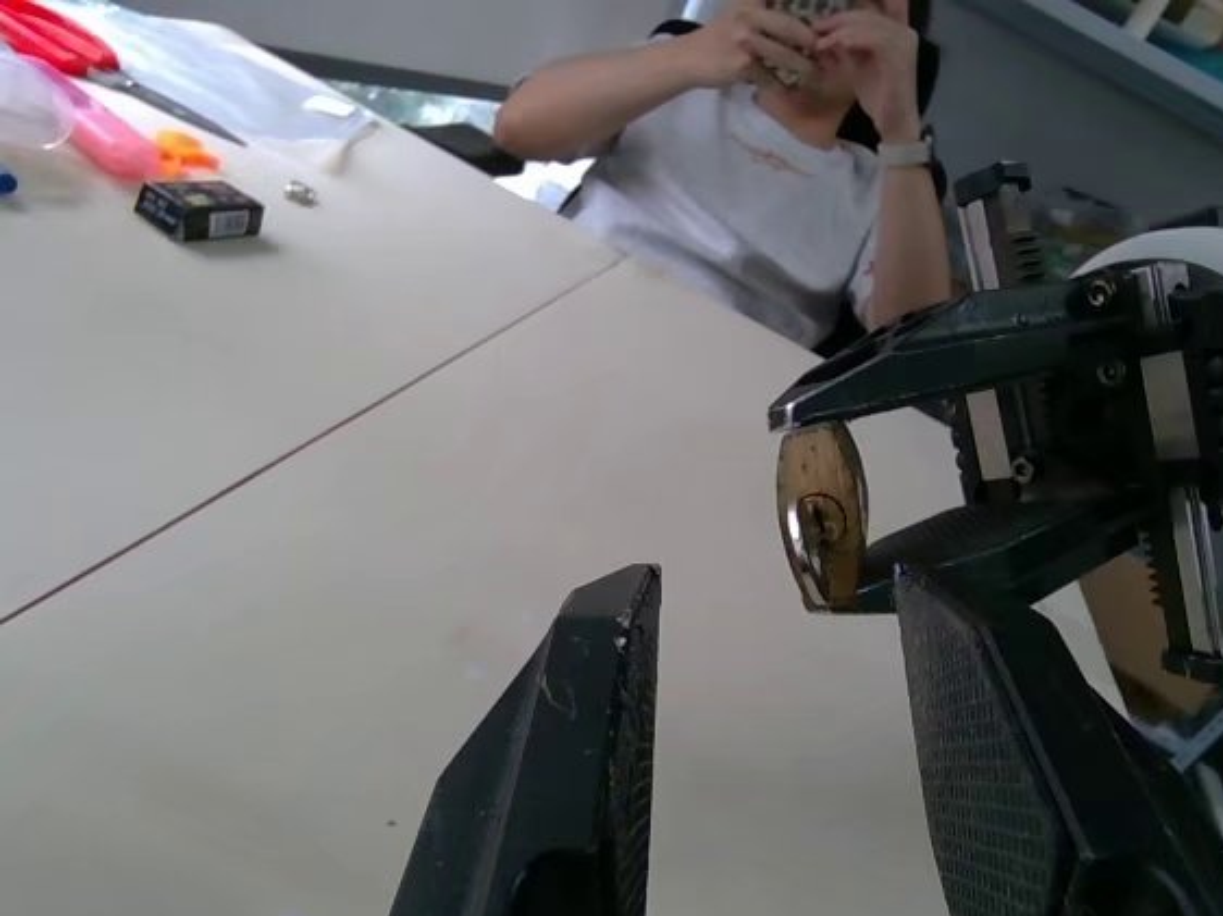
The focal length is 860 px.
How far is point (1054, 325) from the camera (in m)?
0.141
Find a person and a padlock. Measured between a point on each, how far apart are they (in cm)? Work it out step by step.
Person: at (760, 153), depth ~ 98.8 cm
Padlock: at (821, 516), depth ~ 11.7 cm
Gap in the image plane ~ 43.3 cm
Depth gap = 98.8 - 11.7 = 87.1 cm
Distance = sqrt(gap in the image plane**2 + depth gap**2) = sqrt(43.3**2 + 87.1**2) = 97.3 cm
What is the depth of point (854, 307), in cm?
103.8
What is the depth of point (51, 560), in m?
0.218
